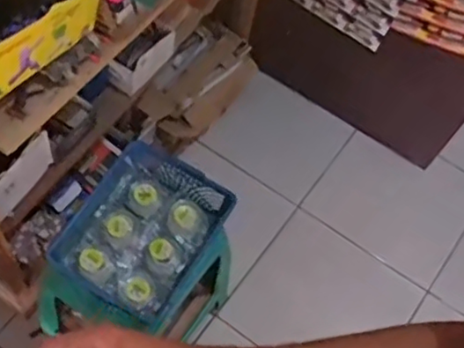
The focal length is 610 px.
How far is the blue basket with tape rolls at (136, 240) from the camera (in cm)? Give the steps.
Edge pixels: (139, 141), (140, 330)
True size ≈ 35.4 cm
Apparent size = sqrt((140 - 139)^2 + (330 - 141)^2) = 189 px
Distance from the camera = focal length * true size / apparent size = 610 * 35.4 / 189 = 114.3 cm
